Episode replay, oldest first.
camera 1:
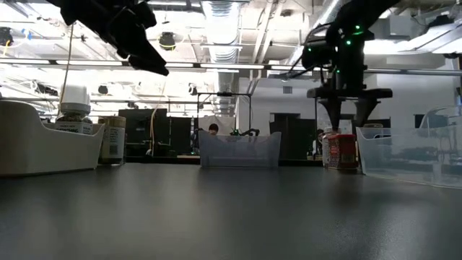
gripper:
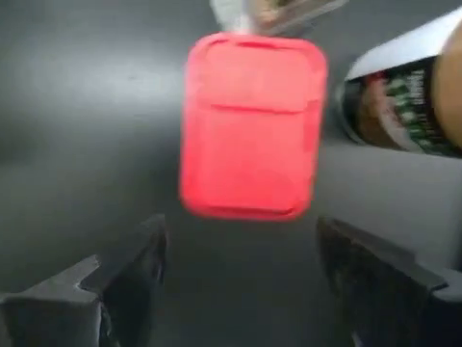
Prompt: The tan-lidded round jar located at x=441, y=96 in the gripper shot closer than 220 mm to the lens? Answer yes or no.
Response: Yes.

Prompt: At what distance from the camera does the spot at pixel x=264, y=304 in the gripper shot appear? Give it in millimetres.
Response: 210 mm.

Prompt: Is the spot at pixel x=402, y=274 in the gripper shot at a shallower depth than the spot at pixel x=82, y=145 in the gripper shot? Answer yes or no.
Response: Yes.

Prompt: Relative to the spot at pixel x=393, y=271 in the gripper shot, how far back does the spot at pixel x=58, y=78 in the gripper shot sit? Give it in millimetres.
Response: 113 mm.

